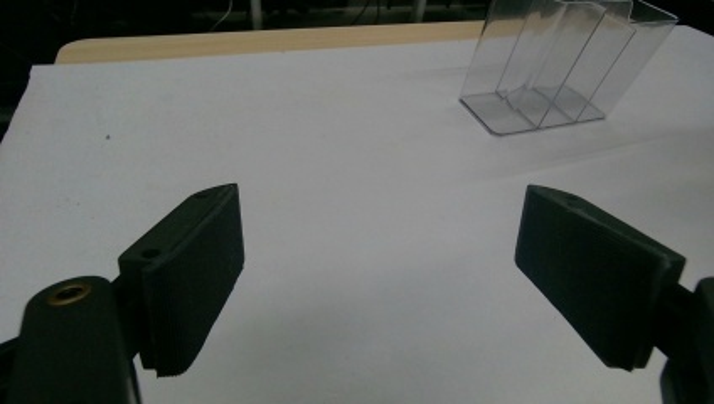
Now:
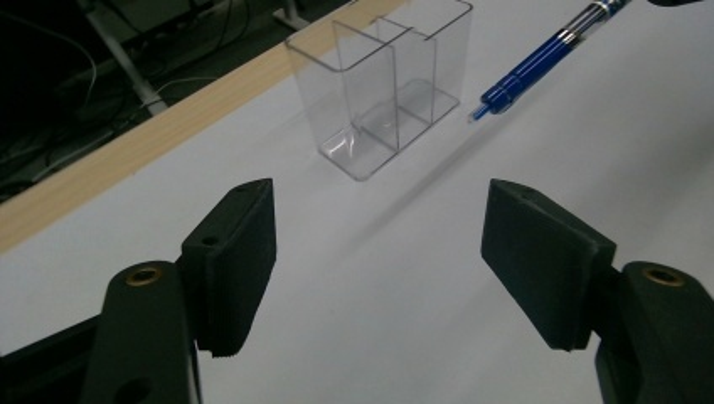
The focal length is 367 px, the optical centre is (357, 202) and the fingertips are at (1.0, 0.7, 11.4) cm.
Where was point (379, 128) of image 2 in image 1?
[524, 106]
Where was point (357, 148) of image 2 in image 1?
[498, 112]
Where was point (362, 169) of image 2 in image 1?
[500, 127]
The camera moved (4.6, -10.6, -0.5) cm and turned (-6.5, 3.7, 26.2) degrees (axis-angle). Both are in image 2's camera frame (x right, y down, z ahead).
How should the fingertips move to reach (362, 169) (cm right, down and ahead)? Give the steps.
Match in image 1: (500, 127)
Lens distortion: small
Corrected for the turn = (500, 127) rotated by (6.5, -3.7, -26.2) degrees = (421, 34)
Parallax in y = 34 - 169 = -135 px
Pixels from centre = 34 - 202 = -168 px
Depth = (focal length · move down - pixels from centre · move ahead) / parallax = (367 · (-10.6) - (-168) · (-0.5)) / (-135) = (-3890.2 - 84) / (-135) = -3974.2 / (-135) = 29.4 cm
Right of the camera = (x - centre x) · depth / focal length = (362 - 357) · 29.4 / 367 = 0.4 cm
Down from the camera = (y - centre y) · depth / focal length = (169 - 202) · 29.4 / 367 = -2.6 cm
Offset = (right, down, depth) - fingertips = (0.4, -2.6, 29.4) - (1.0, 0.7, 11.4) = (-0.6, -3.3, 18.0) cm
Between the fingers? no
